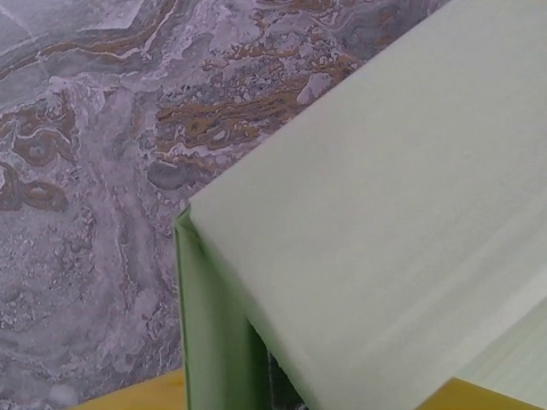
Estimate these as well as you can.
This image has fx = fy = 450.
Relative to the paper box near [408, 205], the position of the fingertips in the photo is lower.
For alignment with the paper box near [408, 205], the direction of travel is right.
